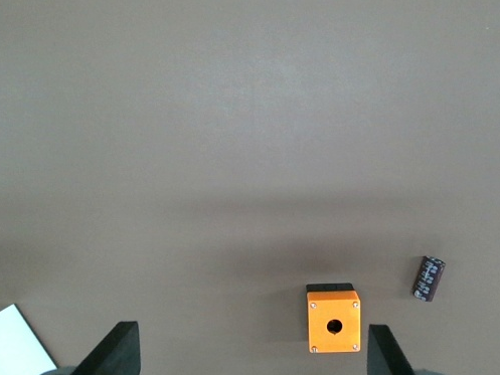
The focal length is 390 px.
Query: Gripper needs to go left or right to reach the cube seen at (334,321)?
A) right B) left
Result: A
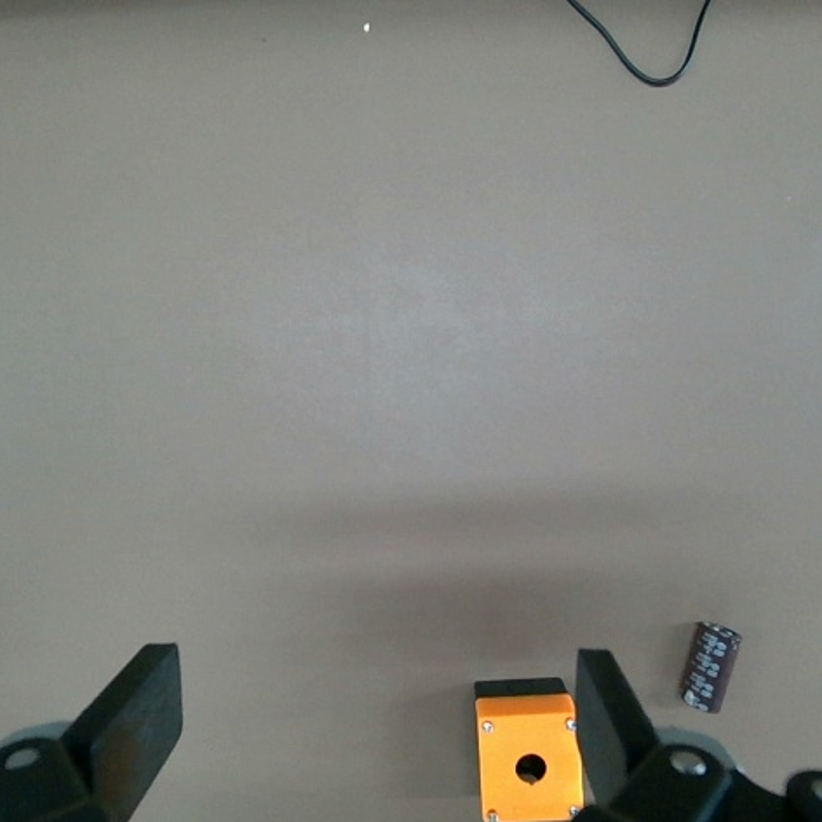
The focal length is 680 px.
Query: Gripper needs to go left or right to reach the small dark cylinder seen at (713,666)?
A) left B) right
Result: B
